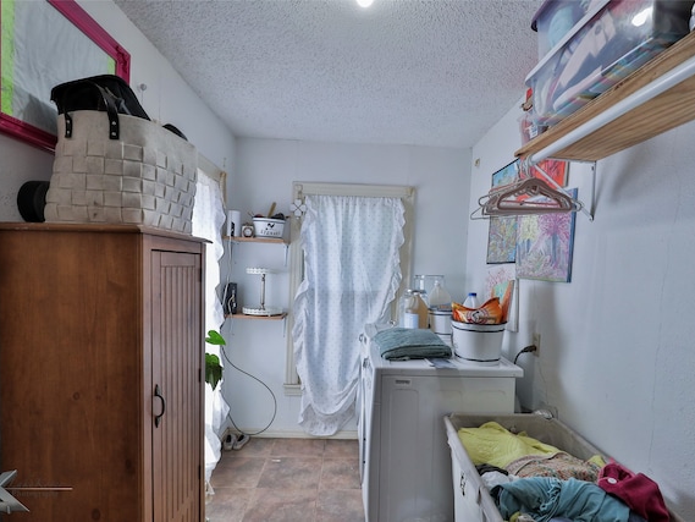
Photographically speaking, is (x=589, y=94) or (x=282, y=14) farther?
(x=282, y=14)

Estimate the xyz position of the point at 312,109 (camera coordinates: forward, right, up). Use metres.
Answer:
(2.15, -0.22, 0.96)

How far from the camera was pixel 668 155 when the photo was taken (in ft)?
3.07

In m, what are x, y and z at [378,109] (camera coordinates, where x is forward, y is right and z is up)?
(2.10, 0.20, 0.95)

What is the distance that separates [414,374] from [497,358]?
427 mm

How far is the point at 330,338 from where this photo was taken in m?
2.72

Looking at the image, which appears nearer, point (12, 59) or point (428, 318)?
point (12, 59)

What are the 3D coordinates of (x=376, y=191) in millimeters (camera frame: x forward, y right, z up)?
(2716, 243, 563)

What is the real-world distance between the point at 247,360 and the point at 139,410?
1925mm

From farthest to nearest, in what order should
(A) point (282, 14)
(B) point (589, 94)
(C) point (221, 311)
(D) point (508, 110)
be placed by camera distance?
(C) point (221, 311), (D) point (508, 110), (A) point (282, 14), (B) point (589, 94)

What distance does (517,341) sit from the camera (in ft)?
5.86

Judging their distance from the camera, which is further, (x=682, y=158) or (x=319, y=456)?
(x=319, y=456)

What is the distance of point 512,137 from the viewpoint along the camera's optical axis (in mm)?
1982

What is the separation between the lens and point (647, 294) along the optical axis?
993 millimetres

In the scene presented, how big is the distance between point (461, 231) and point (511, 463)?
191cm

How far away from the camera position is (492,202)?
4.55 ft

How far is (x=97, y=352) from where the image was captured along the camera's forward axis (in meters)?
0.91

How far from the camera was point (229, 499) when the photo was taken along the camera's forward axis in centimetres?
210

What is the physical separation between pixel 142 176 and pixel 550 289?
165cm

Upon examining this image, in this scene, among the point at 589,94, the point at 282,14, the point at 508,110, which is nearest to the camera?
the point at 589,94

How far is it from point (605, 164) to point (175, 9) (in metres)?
1.72

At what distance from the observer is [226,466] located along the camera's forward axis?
2427mm

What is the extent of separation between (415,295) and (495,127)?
4.13ft
